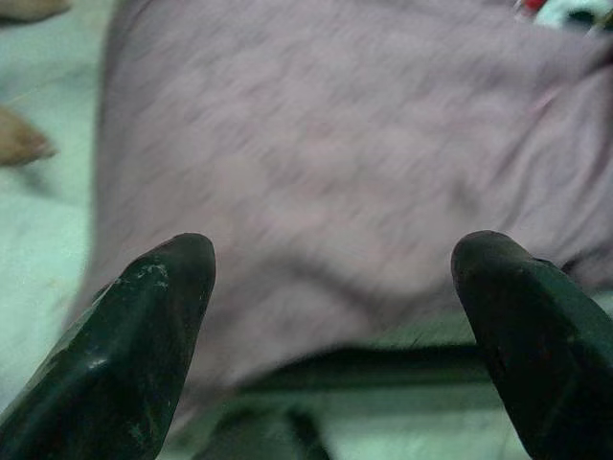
Question: I'd like the distance from the camera to the surface at x=462, y=33. A rough figure will do.
Answer: 16 cm.

Question: Is the surface at x=221, y=71 more in the foreground than the surface at x=296, y=227? Reply YES or NO.
Answer: NO.

Question: In this picture, how far from the camera is the surface at x=472, y=188? A rough figure will do.
Answer: 13 cm.

Question: is the surface at x=225, y=250 nearer to camera compared to the surface at x=298, y=74
Reply YES or NO.
Answer: YES.

Question: Find the depth of the surface at x=410, y=104. A rough figure will do.
Answer: 14 cm.

Question: How far off is the surface at x=221, y=71 from the surface at x=225, y=250? A rough figure will do.
Answer: 7 cm.

Question: How far is the surface at x=410, y=104 located from the surface at x=298, y=74? A rough figure will do.
Answer: 4 cm.

